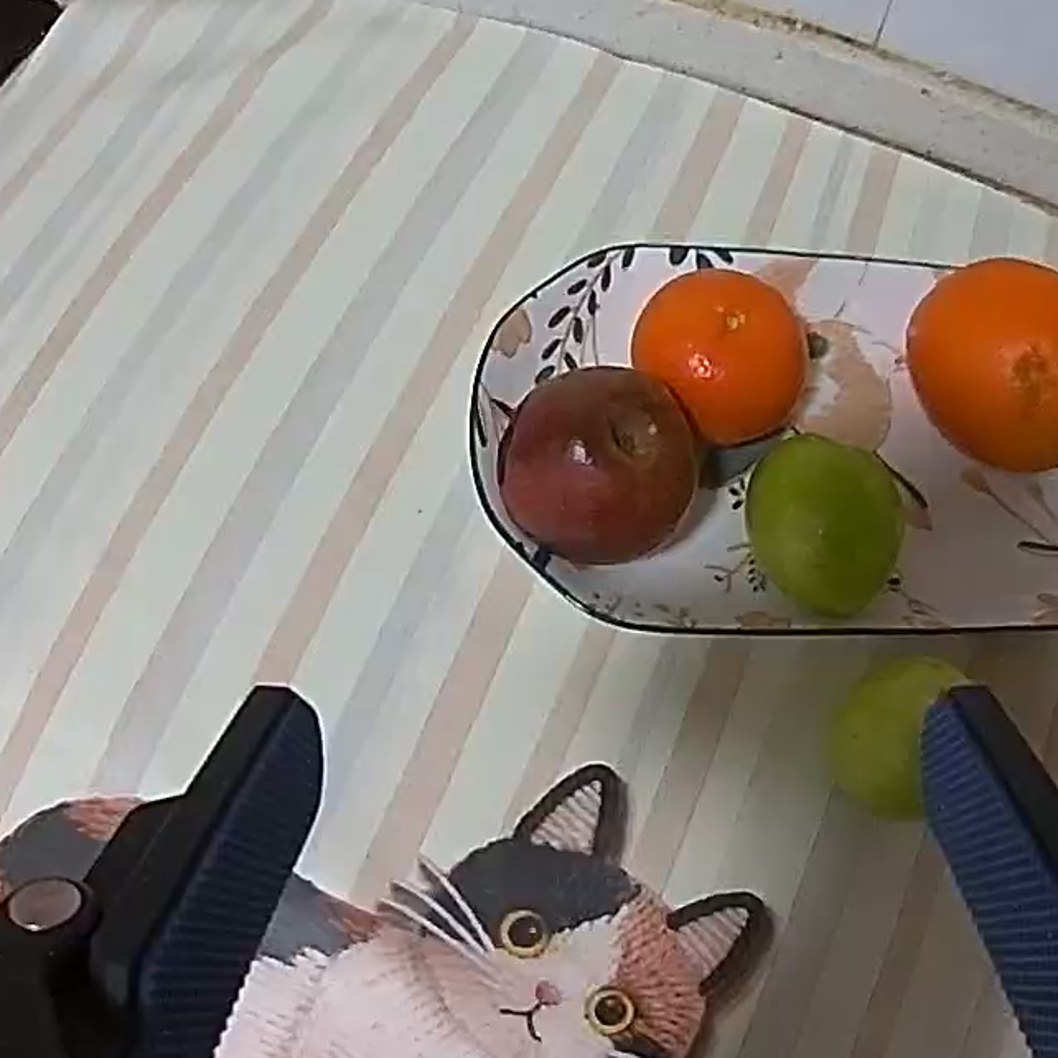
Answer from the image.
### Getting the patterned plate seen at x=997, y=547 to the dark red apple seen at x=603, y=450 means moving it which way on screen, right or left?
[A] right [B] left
B

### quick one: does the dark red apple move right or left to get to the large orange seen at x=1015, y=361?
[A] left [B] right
B

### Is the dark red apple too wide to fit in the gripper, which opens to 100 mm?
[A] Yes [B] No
B

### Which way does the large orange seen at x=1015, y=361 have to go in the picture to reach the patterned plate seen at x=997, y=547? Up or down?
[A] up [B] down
B

